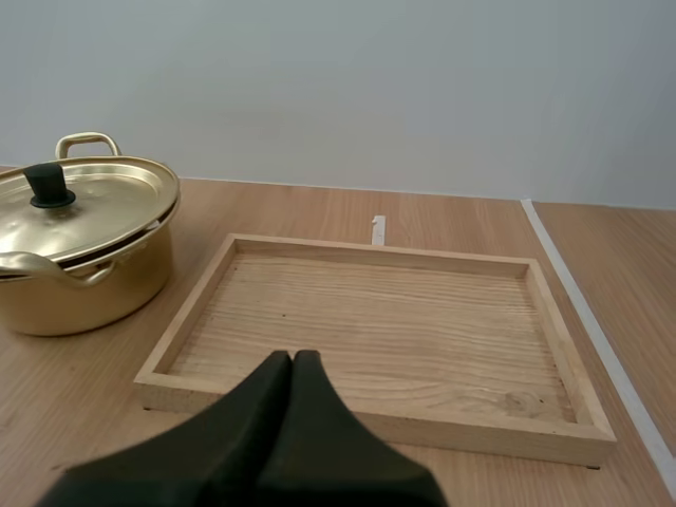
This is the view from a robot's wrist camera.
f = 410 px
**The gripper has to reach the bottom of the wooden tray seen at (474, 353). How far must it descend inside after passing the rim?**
16 millimeters

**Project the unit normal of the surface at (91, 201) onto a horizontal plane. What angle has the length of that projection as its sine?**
6 degrees

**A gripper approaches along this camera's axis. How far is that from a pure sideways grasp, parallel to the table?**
35 degrees

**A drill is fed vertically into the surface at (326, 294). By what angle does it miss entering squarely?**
0 degrees

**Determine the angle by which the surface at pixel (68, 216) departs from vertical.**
84 degrees

